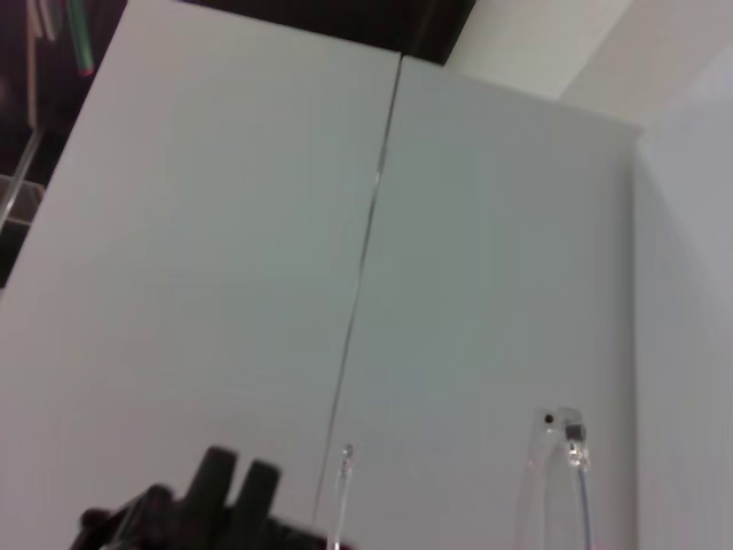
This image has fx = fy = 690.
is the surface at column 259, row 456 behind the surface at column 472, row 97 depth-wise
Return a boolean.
false
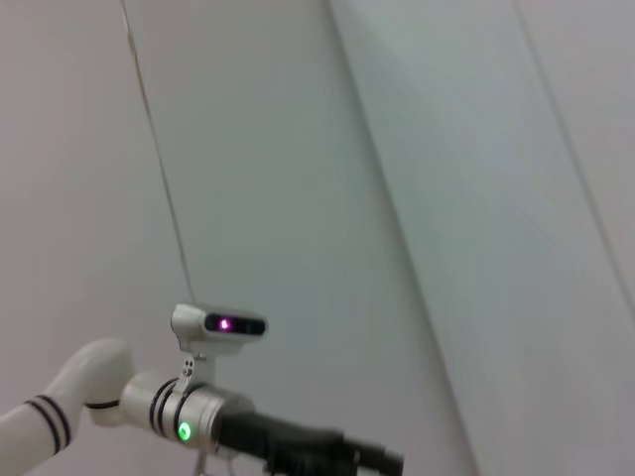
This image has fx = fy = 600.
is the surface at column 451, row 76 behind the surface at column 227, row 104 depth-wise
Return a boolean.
false
